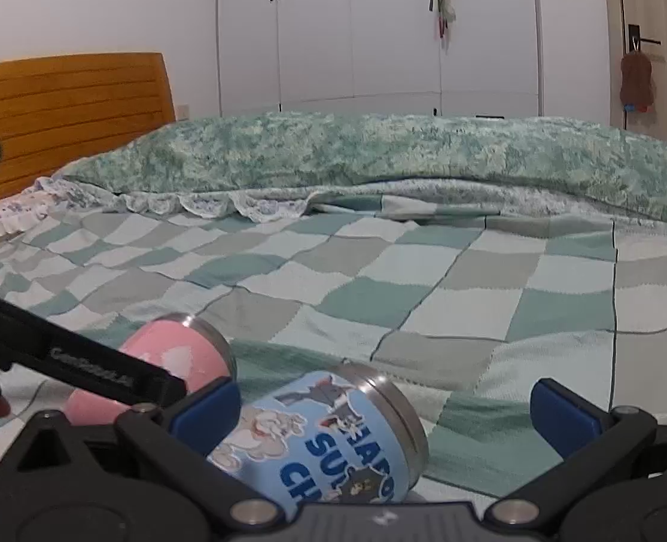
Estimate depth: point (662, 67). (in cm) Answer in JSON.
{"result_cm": 132.5}
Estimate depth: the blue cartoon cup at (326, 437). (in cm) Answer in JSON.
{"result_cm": 17.9}
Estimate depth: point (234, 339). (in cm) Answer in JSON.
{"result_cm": 39.3}
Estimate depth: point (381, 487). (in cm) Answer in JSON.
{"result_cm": 18.2}
